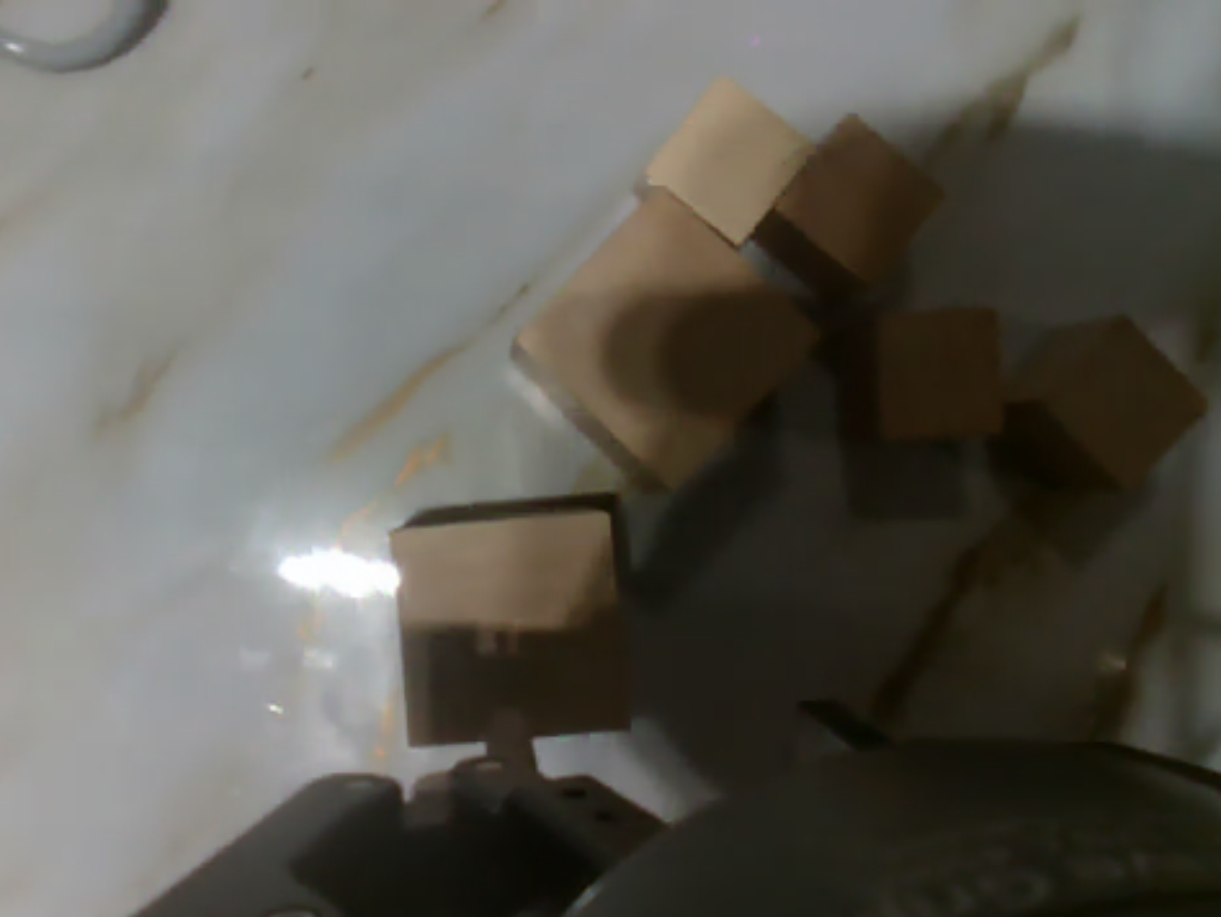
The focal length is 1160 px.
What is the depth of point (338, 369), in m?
0.31
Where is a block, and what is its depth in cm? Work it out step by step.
Position in the image: (735, 153)
Edge pixels: (683, 127), (779, 196)
Size in the image = √((779 - 683)² + (196 - 127)²) = 118 px
Physical size ≈ 2.8 cm
Distance = focal length · physical size / size in the image = 1160 · 2.8 / 118 = 27.5 cm
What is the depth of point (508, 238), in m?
0.31
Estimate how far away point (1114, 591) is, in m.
0.30
